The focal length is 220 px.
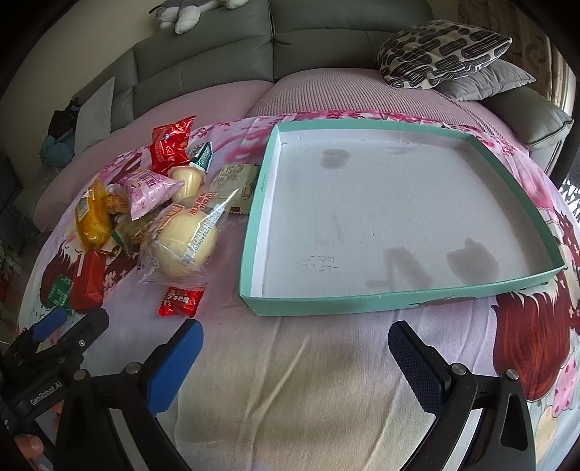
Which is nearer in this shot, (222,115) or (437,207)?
(437,207)

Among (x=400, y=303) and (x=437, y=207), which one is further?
(x=437, y=207)

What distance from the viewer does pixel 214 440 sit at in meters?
0.10

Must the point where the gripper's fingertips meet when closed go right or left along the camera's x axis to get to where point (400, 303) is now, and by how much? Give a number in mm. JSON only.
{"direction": "right", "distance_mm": 63}

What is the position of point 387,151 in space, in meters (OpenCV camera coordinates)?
(0.114, -0.128, 0.234)

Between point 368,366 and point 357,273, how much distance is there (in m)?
0.06

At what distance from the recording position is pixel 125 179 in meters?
0.19

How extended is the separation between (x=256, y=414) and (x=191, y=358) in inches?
2.16

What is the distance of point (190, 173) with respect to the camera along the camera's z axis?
216 mm

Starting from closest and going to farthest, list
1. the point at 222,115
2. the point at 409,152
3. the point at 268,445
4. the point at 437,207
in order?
the point at 268,445 → the point at 437,207 → the point at 409,152 → the point at 222,115

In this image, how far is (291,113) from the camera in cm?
37.7

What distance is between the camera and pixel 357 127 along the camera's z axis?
0.791 ft

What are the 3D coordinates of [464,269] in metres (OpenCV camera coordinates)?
(0.133, 0.011, 0.138)

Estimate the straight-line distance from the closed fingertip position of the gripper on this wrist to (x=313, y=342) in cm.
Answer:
2.0

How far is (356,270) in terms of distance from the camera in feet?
0.50

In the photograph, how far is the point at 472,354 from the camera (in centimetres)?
10.2

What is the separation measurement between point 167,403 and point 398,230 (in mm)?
187

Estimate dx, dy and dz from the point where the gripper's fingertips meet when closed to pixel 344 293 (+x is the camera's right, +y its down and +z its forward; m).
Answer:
(0.033, -0.012, 0.015)

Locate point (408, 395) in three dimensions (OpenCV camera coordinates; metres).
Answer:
(0.067, 0.082, 0.100)

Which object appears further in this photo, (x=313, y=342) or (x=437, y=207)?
(x=437, y=207)

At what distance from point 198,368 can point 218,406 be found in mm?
30

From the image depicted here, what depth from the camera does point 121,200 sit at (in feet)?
0.72

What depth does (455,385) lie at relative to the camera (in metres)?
0.05

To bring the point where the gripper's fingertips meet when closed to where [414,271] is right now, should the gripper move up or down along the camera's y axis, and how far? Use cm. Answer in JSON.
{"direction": "up", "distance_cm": 2.6}

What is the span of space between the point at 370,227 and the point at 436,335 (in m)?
0.10

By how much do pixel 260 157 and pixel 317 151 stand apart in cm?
7.0

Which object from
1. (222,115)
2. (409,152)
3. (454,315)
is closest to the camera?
(454,315)
